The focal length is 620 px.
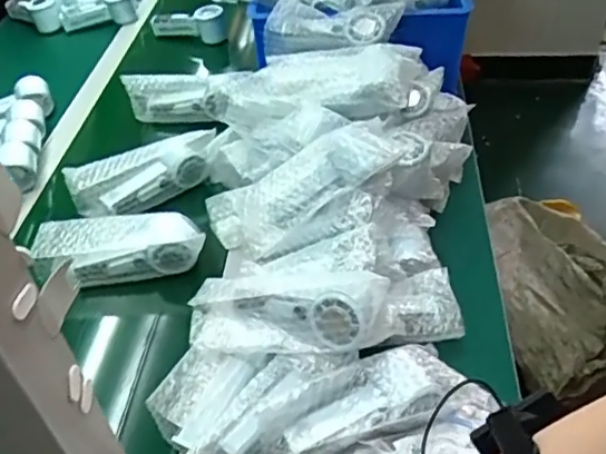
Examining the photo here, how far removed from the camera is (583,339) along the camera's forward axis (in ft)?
3.296

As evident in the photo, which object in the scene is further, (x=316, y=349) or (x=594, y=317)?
(x=594, y=317)

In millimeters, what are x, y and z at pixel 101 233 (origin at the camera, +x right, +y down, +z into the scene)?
(-246, 8, 759)

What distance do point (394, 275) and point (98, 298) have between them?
39.1 centimetres

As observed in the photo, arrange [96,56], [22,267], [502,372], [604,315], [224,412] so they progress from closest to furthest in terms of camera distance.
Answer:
[22,267]
[224,412]
[502,372]
[604,315]
[96,56]

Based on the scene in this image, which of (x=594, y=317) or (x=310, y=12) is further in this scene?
(x=594, y=317)

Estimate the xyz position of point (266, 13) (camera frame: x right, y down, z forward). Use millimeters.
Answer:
(-55, -324, 941)

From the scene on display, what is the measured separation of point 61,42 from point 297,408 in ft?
3.305

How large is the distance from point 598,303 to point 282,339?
0.664 meters

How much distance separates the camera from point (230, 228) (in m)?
0.793

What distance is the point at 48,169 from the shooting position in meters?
0.957

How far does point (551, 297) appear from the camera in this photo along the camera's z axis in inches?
42.94

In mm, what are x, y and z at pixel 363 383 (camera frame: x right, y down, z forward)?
(58, 149, 590)

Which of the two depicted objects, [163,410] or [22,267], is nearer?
[22,267]

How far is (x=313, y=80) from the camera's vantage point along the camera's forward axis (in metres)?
0.810

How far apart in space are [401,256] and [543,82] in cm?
184.4

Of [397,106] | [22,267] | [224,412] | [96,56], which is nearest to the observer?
[22,267]

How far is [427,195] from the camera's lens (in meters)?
0.790

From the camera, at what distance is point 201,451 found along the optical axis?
563 mm

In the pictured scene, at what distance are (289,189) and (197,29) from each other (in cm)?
62.4

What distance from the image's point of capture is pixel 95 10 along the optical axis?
49.32 inches

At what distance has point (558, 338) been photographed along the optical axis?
100.6cm

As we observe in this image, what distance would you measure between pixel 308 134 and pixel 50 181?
0.442 m
